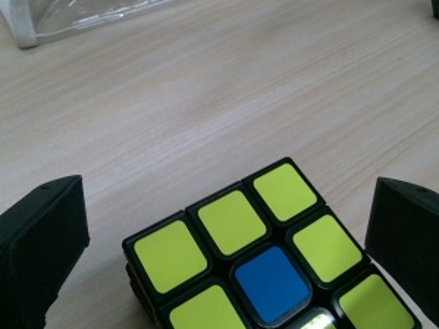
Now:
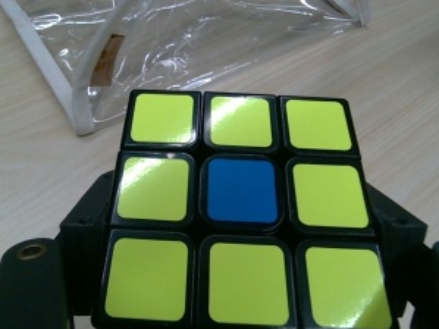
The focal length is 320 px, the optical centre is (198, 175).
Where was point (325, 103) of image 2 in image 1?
moved
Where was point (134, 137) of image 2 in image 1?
moved
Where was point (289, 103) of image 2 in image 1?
moved
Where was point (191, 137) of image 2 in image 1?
moved
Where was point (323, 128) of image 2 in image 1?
moved
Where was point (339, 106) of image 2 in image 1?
moved
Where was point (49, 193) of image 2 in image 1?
out of view
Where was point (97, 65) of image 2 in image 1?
out of view
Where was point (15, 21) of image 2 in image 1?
out of view
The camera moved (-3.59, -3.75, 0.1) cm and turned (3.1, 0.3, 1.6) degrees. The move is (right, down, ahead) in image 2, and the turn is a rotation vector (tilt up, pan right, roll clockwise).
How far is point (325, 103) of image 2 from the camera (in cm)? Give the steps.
Same point in image 1: it moved, so can't triangulate
Estimated depth: about 8.9 cm
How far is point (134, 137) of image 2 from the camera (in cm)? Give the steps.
Same point in image 1: it moved, so can't triangulate
Estimated depth: about 8.4 cm
